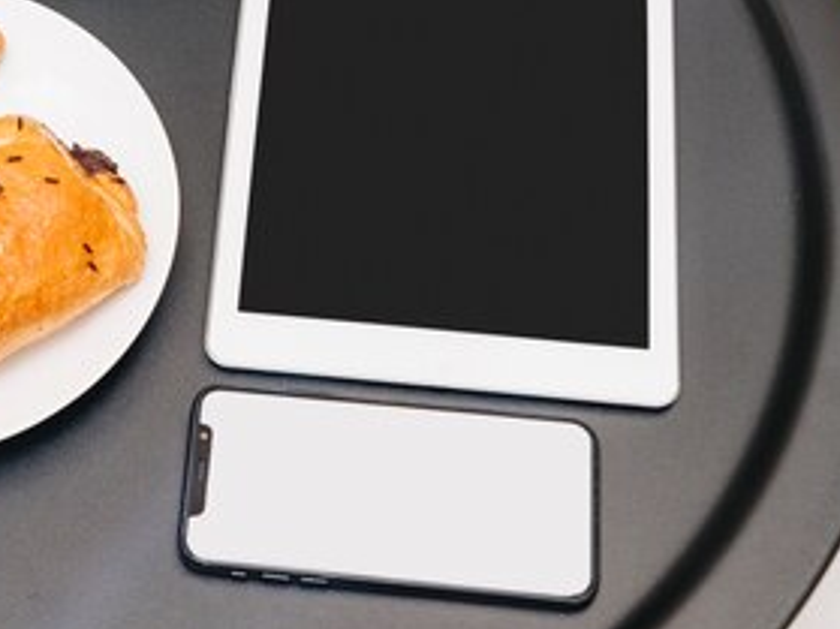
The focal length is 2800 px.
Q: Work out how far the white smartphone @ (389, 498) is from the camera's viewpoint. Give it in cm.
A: 100.3
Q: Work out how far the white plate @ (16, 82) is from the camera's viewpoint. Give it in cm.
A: 109.2
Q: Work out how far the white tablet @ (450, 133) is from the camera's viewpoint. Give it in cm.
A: 108.8
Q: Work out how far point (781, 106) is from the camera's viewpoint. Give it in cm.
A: 109.9
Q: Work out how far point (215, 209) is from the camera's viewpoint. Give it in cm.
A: 107.3
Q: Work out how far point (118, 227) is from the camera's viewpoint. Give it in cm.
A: 102.3
